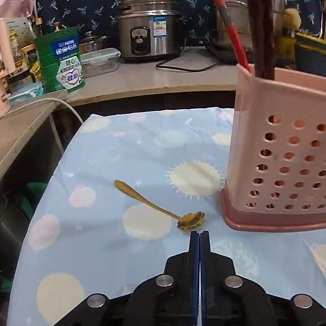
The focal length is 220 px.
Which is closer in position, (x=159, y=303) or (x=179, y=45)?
(x=159, y=303)

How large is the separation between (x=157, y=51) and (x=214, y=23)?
0.230 meters

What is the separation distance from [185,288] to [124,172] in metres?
0.221

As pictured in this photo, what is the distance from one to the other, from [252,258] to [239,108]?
0.435 ft

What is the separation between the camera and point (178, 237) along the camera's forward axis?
0.202 m

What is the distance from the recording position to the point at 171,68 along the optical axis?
2.050 feet

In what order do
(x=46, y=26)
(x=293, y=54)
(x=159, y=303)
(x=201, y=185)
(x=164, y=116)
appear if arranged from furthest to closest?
1. (x=46, y=26)
2. (x=293, y=54)
3. (x=164, y=116)
4. (x=201, y=185)
5. (x=159, y=303)

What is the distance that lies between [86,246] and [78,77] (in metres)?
0.515

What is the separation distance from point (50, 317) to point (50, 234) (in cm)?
9.1

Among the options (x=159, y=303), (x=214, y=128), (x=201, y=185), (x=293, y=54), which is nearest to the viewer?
(x=159, y=303)

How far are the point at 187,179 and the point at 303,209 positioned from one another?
0.454ft

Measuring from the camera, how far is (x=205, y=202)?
0.767 feet

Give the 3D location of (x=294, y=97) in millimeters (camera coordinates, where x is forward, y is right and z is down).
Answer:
(122, 84, -45)

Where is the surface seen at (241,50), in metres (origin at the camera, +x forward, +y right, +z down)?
(0.159, 0.061, -0.094)

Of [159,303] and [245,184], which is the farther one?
[245,184]

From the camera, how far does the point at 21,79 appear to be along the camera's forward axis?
24.43 inches

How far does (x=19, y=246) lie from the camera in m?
0.418

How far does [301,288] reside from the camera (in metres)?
0.142

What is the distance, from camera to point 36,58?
71.0 cm

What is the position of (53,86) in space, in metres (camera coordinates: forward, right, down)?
(0.532, -0.307, -0.211)

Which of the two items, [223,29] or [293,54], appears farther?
[293,54]

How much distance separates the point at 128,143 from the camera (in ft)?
1.118

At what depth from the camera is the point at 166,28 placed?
2.274 feet
